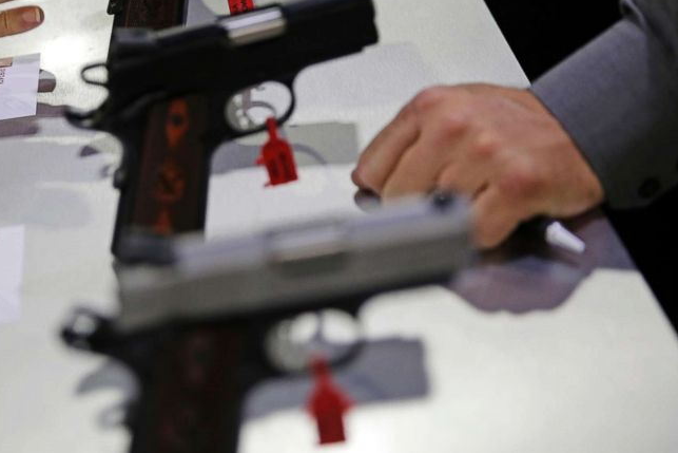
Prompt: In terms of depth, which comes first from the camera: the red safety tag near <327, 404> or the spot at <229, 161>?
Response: red safety tag near <327, 404>

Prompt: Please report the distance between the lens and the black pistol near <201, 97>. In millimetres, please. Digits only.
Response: 827

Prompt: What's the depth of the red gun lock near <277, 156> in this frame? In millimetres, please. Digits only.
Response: 866

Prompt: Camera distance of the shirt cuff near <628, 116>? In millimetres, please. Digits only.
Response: 805

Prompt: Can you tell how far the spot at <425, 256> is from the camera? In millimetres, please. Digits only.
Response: 696

